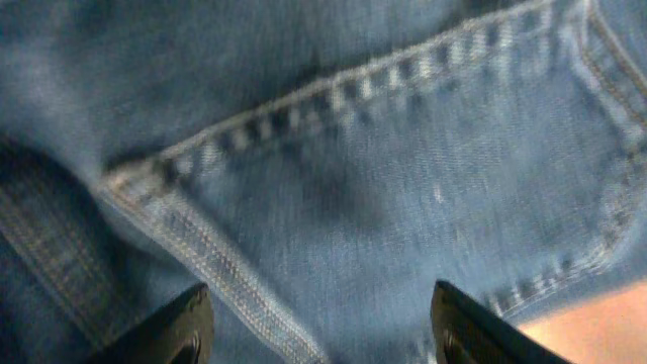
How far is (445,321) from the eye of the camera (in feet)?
0.275

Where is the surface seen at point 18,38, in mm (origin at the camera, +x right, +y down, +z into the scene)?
(-81, -38, 87)

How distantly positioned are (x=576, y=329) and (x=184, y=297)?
0.235 m

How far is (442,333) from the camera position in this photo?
86 millimetres

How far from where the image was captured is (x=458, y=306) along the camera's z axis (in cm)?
7.6

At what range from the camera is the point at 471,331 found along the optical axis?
7.0 cm

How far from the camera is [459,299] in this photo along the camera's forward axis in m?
0.078

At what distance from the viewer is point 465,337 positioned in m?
0.073

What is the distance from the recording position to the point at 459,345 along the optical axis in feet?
0.254

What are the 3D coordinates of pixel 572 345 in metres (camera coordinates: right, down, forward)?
(0.161, 0.105, 0.210)

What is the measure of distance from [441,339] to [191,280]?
3.93 inches

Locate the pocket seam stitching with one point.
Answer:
[211,257]

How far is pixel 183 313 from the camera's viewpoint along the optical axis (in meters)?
0.075
